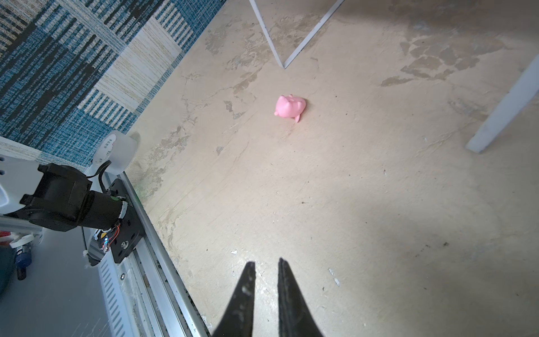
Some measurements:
What's the grasp width for the stray pig, in cm? A rough figure will do.
=> 4 cm
